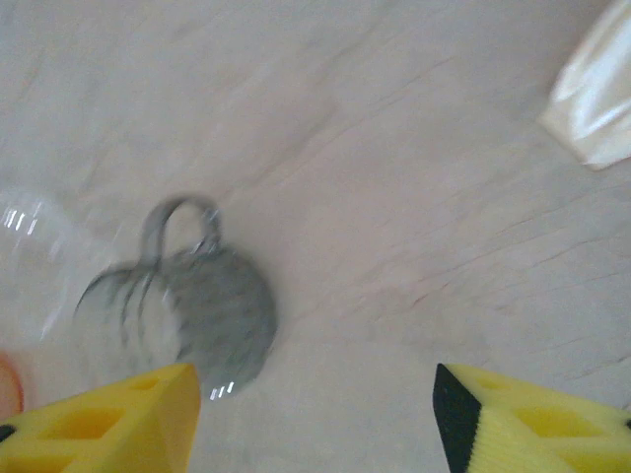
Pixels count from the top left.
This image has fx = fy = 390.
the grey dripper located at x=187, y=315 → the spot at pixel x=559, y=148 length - 9.4 inches.
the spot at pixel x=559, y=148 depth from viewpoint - 9.1 inches.
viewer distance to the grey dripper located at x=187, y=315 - 8.3 inches.
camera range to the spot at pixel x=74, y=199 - 13.8 inches.
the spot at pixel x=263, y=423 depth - 10.9 inches.
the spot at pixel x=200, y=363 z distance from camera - 8.5 inches.
